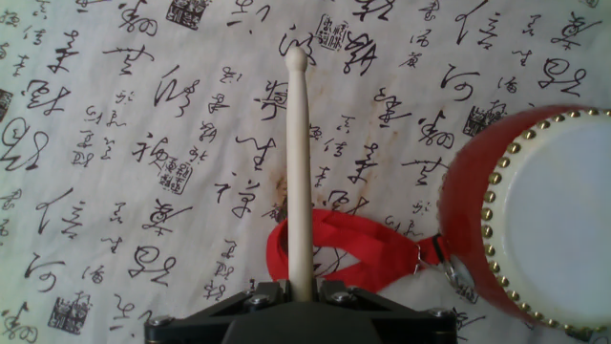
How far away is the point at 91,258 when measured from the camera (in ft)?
1.33

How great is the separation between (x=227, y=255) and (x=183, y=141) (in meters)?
0.12

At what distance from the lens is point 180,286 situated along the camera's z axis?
0.41 m

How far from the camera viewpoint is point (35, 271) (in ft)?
1.32

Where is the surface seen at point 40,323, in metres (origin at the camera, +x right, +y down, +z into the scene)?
(-0.249, 0.144, 0.401)

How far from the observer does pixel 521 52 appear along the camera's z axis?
42.5 cm

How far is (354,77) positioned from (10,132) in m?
0.33

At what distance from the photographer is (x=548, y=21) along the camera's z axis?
1.386 ft

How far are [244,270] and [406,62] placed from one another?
0.837 feet

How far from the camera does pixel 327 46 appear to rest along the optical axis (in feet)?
1.38

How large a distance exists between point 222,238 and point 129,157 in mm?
118

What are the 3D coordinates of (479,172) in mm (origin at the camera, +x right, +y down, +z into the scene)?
(131, 3, 332)

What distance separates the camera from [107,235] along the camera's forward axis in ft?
1.34

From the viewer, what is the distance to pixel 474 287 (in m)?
0.35

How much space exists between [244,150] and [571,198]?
0.898 ft

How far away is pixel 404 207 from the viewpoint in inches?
16.65

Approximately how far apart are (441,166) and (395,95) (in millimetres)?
84

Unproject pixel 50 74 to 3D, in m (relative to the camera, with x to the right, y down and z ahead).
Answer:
(-0.245, -0.089, 0.410)
